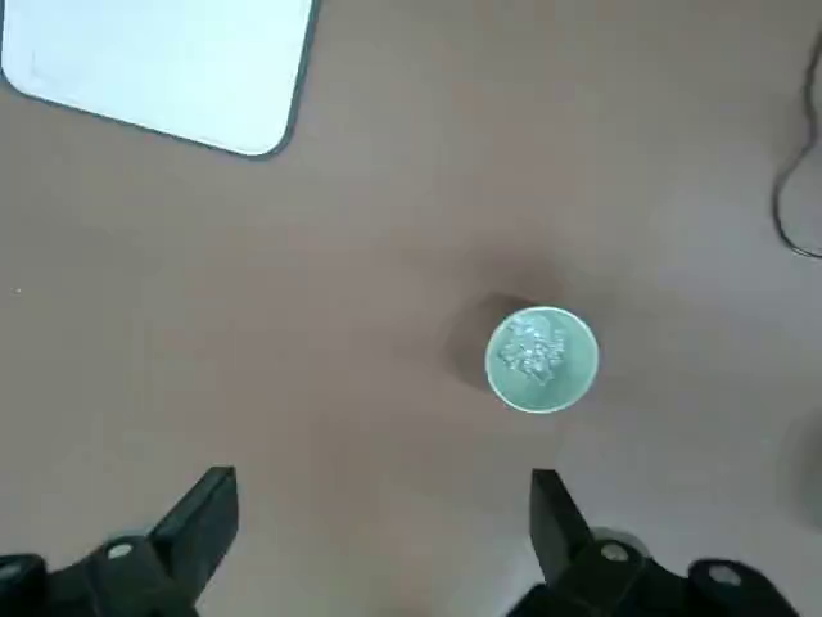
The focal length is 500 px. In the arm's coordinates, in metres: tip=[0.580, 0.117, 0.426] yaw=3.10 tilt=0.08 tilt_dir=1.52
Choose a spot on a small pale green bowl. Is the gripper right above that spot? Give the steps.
Small pale green bowl: at (520, 391)
Where the gripper would land: (412, 284)
Error right in the image ≈ 0.123 m
Error up in the image ≈ -0.120 m
Image right, in the arm's axes = (cos(yaw), sin(yaw)) = (cos(3.10), sin(3.10)) = (-0.999, 0.042)
Image up, in the arm's axes = (-sin(yaw), cos(yaw)) = (-0.042, -0.999)
Move = error right × image right + error up × image up = 0.123 × (-0.999, 0.042) + (-0.120) × (-0.042, -0.999) = (-0.118, 0.125) m
New position = tip + move = (0.580, 0.117) + (-0.118, 0.125) = (0.462, 0.242) m
Length of the move = √((-0.118)² + 0.125²) = 0.172 m
Lined up (within 0.02 m)? 0.172 ≥ 0.02, so no
